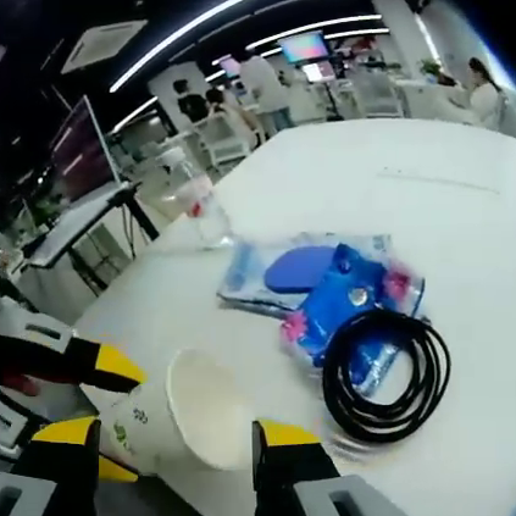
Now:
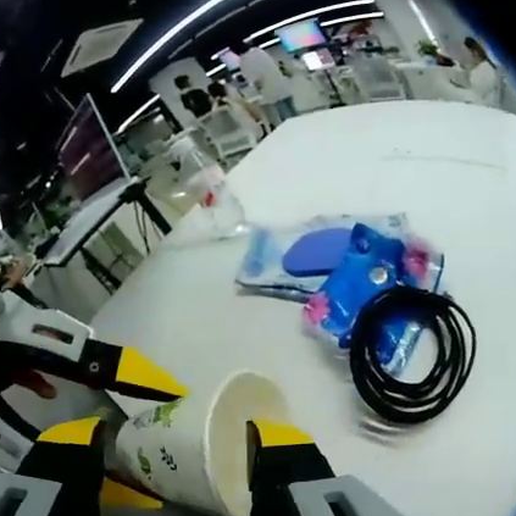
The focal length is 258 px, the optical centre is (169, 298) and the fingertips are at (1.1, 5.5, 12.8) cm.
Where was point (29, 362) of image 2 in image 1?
[21, 357]
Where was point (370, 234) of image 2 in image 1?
[352, 255]
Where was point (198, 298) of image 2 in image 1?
[180, 307]
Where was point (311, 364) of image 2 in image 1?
[286, 380]
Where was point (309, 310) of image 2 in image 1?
[287, 328]
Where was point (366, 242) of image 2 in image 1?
[348, 262]
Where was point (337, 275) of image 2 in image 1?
[317, 293]
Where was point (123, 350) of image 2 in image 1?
[101, 347]
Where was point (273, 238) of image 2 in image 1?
[257, 252]
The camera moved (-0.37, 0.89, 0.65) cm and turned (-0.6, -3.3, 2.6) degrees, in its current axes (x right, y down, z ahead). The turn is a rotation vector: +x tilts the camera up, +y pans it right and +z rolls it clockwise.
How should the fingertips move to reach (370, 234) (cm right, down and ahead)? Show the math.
Match in image 1: (352, 255)
Lens distortion: too large to triangulate
Depth: about 19.1 cm
Right of the camera: about 19.6 cm
Down from the camera: about -6.3 cm
From the fingertips = (right, down, depth) - fingertips = (19.6, -6.3, 19.1) - (1.1, 5.5, 12.8) = (18.5, -11.8, 6.3) cm
Between the fingers? no
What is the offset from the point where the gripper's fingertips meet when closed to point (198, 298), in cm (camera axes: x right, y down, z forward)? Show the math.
Match in image 1: (180, 307)
Lens distortion: small
Corrected for the turn = (180, 307) rotated by (0.6, 3.3, -2.6) degrees = (195, 303)
Parallax in y = 303 - 298 = 5 px, too small to triangulate
Depth: about 35.6 cm
Right of the camera = (x - centre x) * depth / focal length = (198 - 169) * 35.6 / 258 = 4.0 cm
Down from the camera = (y - centre y) * depth / focal length = (298 - 298) * 35.6 / 258 = 0.0 cm
From the fingertips = (right, down, depth) - fingertips = (4.0, 0.0, 35.6) - (1.1, 5.5, 12.8) = (2.9, -5.5, 22.8) cm
Between the fingers? no
